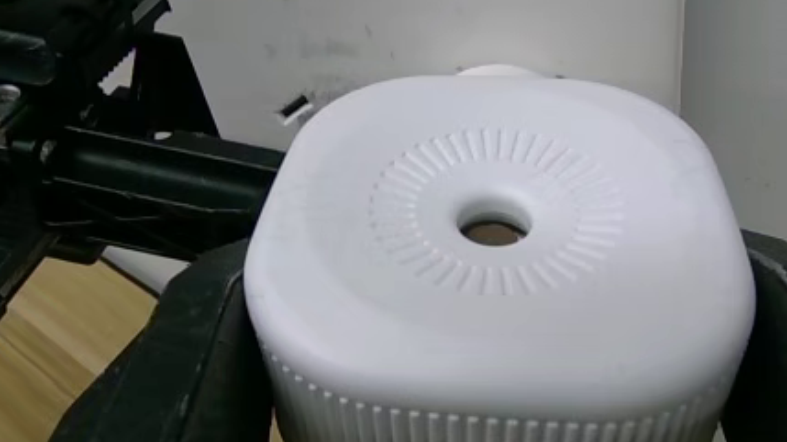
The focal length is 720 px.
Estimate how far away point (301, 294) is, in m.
0.073
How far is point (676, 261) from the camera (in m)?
0.077
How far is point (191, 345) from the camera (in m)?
0.069
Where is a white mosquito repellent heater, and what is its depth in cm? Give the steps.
Position in the image: (499, 283)
Edges: (257, 331), (749, 331)
Size in pixels = 749 - 257 = 492 px
True size ~ 5.0 cm
Depth = focal length * true size / size in pixels = 720 * 5.0 / 492 = 7.3 cm
